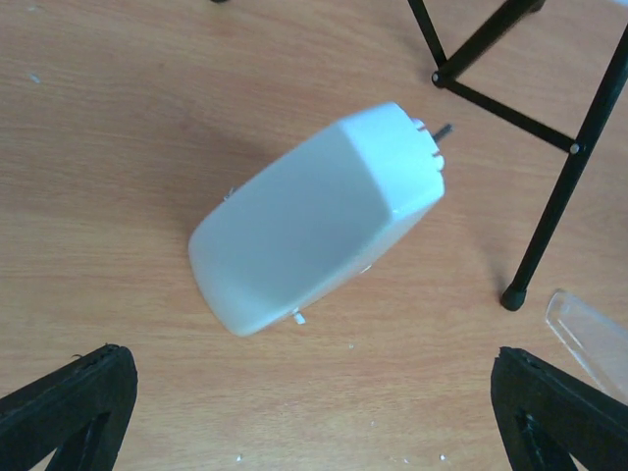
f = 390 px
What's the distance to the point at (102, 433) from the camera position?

Approx. 8.2 centimeters

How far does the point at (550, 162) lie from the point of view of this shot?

Approx. 44.1 centimeters

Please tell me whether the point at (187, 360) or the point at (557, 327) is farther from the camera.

The point at (557, 327)

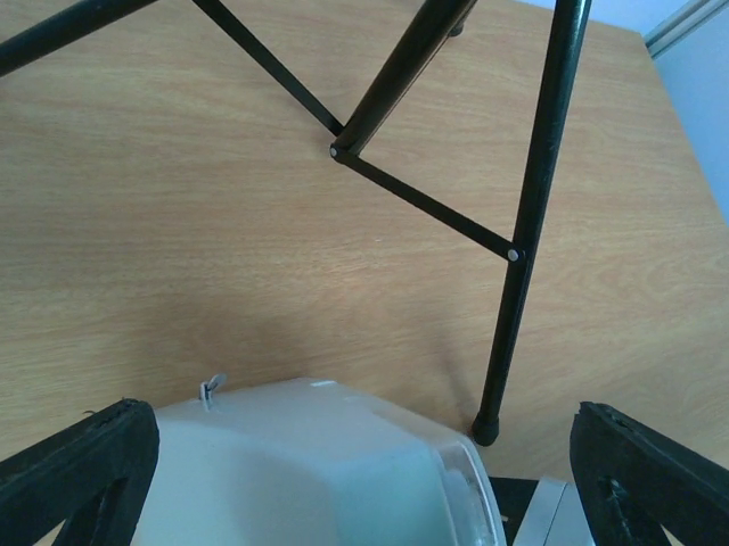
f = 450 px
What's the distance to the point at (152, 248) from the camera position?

Approx. 27.5 centimeters

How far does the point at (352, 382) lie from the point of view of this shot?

Approx. 30.0 centimeters

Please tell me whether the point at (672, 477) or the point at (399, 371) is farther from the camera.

The point at (399, 371)

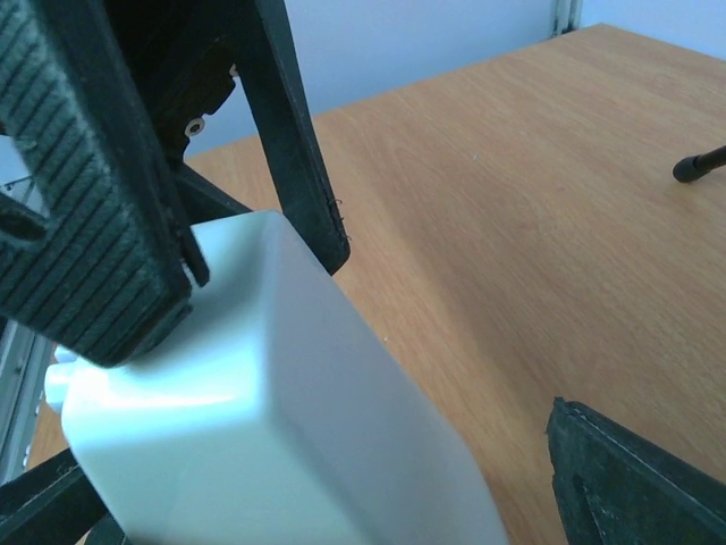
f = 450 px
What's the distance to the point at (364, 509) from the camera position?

Approx. 6.9 centimeters

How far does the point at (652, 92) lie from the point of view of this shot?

Approx. 45.2 centimeters

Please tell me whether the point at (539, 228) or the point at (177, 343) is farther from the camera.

The point at (539, 228)

